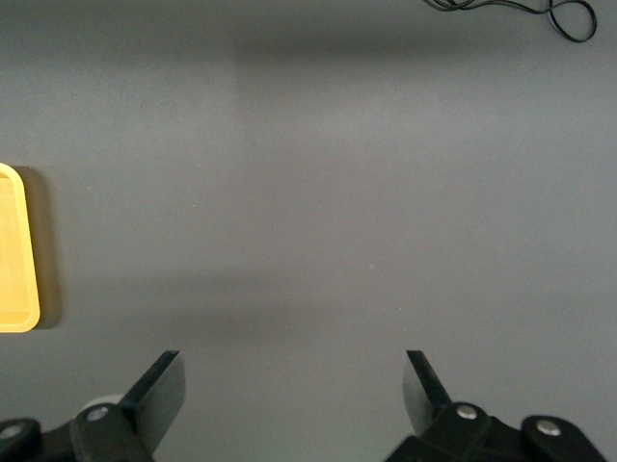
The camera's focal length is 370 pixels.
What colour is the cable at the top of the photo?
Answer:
The cable is black.
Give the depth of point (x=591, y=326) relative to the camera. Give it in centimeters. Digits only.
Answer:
60.4
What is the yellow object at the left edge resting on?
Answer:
a plain grey surface
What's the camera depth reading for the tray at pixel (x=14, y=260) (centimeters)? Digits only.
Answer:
59.3
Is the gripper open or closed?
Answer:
It is open.
